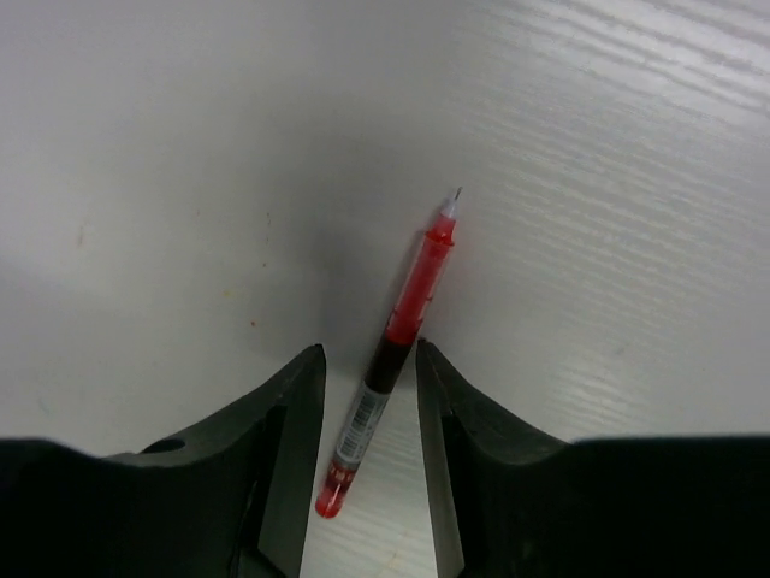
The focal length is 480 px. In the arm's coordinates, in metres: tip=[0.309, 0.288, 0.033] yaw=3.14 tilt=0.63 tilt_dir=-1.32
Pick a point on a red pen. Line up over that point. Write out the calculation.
Red pen: pixel (404, 324)
Where the gripper would land: (373, 349)
Offset right in the image ≈ 0.011 m
Offset up in the image ≈ 0.010 m
Image right, in the arm's axes = (cos(yaw), sin(yaw)) = (cos(3.14), sin(3.14)) = (-1.000, 0.002)
Image up, in the arm's axes = (-sin(yaw), cos(yaw)) = (-0.002, -1.000)
Move = offset right × image right + offset up × image up = 0.011 × (-1.000, 0.002) + 0.010 × (-0.002, -1.000) = (-0.011, -0.010) m
New position = tip + move = (0.309, 0.288) + (-0.011, -0.010) = (0.298, 0.278) m
Length of the move = √((-0.011)² + (-0.010)²) = 0.015 m
Lined up before moving (within 0.02 m)? 0.015 < 0.02, so yes
